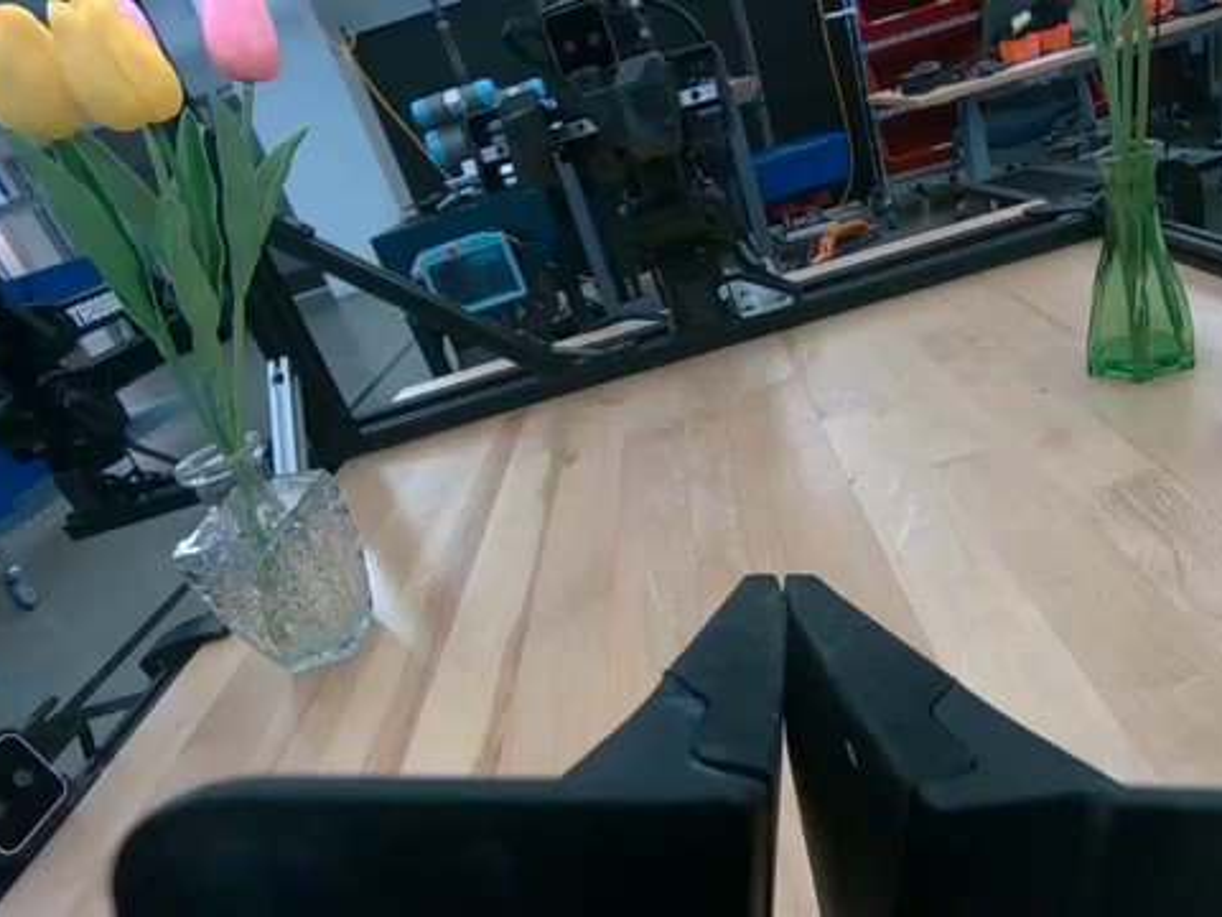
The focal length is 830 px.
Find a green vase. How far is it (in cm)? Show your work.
Location: (1144, 347)
Opposite edges: (1140, 151), (1140, 380)
Size in pixels = 380 - 151 = 229 px
Physical size: about 12.6 cm
Depth = focal length * physical size / size in pixels = 830 * 12.6 / 229 = 45.7 cm
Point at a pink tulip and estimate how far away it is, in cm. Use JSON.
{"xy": [243, 39], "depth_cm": 43.6}
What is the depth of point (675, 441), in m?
0.586
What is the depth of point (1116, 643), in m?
0.309
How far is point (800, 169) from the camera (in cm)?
470.5
